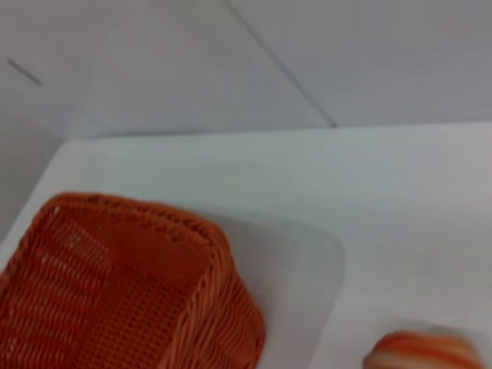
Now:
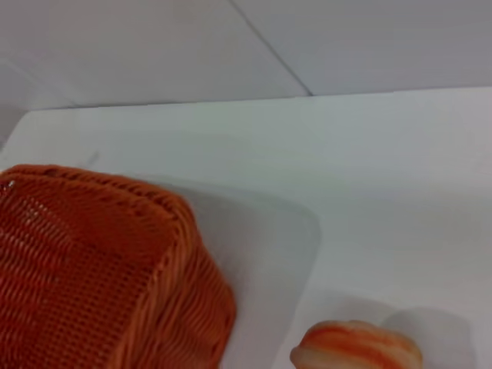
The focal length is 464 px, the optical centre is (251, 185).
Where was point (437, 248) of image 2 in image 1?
[457, 274]
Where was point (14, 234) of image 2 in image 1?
[59, 257]
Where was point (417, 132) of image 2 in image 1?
[437, 163]
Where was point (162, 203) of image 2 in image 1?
[198, 230]
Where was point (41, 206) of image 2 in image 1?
[84, 231]
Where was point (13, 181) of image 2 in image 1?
[58, 208]
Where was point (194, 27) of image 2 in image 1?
[226, 66]
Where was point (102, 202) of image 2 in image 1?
[141, 228]
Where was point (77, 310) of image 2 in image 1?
[115, 330]
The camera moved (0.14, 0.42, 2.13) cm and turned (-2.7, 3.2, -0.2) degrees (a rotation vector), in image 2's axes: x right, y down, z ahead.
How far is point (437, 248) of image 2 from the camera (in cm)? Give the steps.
Same point in image 1: (457, 274)
Lens distortion: small
Without the rotation = (457, 274) rotated by (2.7, -3.2, 0.2) degrees = (425, 250)
Parallax in x = 425 - 437 = -12 px
Pixels from centre = 425 - 251 = 174 px
Depth = (focal length * move right - pixels from centre * move ahead) / parallax = (464 * 0.14 - 174 * 2.13) / (-12) = (64.96 - 370.62) / (-12) = -305.66 / (-12) = 25.5 cm
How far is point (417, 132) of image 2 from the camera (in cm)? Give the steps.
Same point in image 1: (437, 163)
Lens distortion: small
Without the rotation = (437, 163) rotated by (2.7, -3.2, 0.2) degrees = (408, 142)
Parallax in y = 142 - 132 = 10 px
Pixels from centre = 142 - 185 = -43 px
Depth = (focal length * move down - pixels from centre * move ahead) / parallax = (464 * 0.42 - (-43) * 2.13) / 10 = (194.88 - (-91.59)) / 10 = 286.47 / 10 = 28.6 cm
